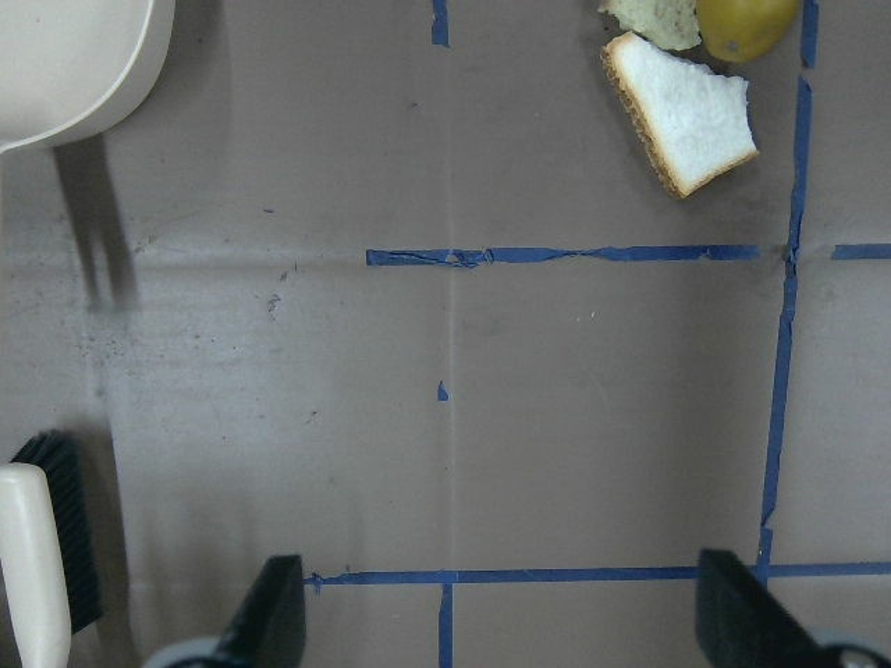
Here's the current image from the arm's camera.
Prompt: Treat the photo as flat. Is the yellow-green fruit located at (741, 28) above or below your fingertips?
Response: above

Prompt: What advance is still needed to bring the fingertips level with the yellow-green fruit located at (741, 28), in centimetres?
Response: 23.2 centimetres

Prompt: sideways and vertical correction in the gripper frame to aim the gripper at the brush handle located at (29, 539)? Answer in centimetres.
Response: 28.5 centimetres left and 10.4 centimetres down

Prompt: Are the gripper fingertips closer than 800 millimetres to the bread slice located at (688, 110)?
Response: yes

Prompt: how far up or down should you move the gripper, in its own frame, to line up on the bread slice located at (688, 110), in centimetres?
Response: 17.0 centimetres up

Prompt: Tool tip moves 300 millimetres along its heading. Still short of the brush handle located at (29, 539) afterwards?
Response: no

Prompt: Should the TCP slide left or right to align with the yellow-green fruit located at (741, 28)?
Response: right

